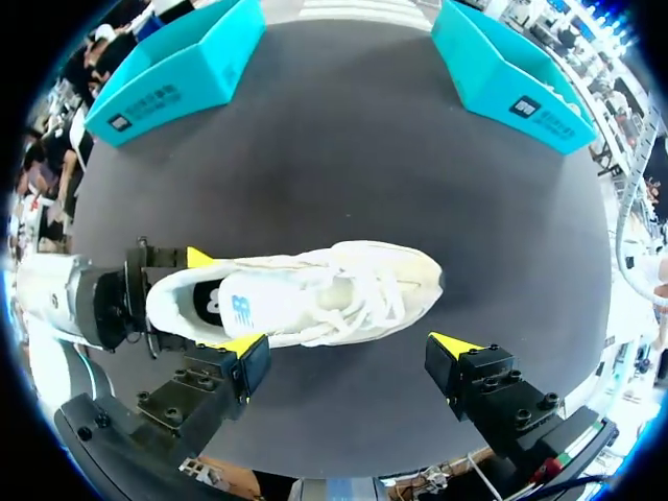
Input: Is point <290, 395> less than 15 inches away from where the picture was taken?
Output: Yes.
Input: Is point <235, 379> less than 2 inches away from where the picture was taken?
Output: No.
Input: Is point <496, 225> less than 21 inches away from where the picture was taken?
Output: Yes.
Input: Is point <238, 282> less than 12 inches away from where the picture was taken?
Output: Yes.
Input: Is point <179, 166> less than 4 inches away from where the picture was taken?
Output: No.
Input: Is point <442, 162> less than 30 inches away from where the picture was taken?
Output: Yes.
